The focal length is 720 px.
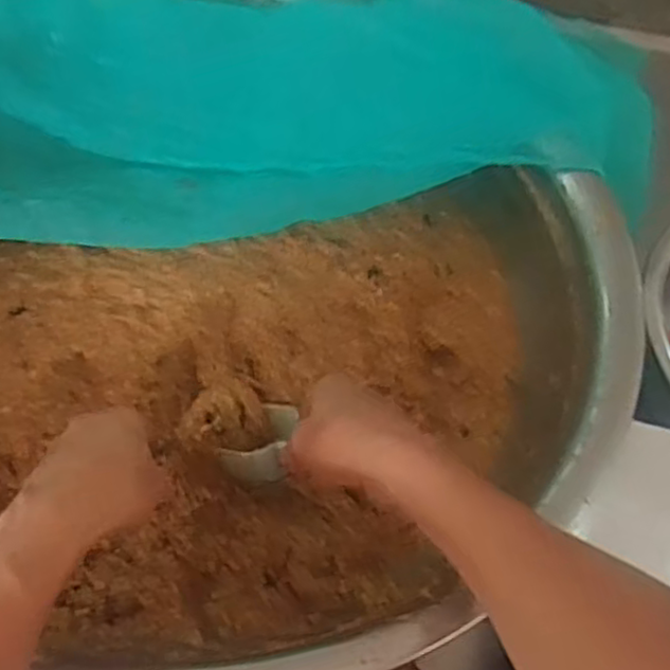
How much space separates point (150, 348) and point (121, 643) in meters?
0.239

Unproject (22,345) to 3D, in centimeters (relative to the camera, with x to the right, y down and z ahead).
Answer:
(-26.2, 0.8, 58.2)

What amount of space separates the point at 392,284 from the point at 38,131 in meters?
0.351

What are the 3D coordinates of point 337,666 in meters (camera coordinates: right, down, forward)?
(0.001, 0.183, 0.386)

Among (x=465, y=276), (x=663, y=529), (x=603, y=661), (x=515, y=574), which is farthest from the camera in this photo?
(x=465, y=276)

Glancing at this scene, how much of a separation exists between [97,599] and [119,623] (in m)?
0.027

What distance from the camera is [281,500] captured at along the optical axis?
595 millimetres

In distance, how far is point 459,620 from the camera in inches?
15.87

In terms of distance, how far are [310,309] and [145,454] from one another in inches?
10.62

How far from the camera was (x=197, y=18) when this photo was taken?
716 millimetres

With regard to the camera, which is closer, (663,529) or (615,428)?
(615,428)

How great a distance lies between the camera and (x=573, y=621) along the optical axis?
0.328 metres

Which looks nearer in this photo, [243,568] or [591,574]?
[591,574]

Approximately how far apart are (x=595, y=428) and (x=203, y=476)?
294 mm

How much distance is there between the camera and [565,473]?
478 millimetres

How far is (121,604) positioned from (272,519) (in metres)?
0.139

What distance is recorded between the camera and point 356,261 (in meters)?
0.673

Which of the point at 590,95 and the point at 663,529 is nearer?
the point at 663,529

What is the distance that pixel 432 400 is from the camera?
2.173 feet

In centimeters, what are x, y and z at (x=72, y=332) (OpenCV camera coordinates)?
(-22.3, -0.2, 59.5)

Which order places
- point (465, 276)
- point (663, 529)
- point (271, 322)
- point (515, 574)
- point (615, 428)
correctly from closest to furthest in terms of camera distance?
point (515, 574) → point (615, 428) → point (663, 529) → point (271, 322) → point (465, 276)

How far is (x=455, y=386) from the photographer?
26.09 inches

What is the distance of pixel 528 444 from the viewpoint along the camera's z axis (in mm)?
570
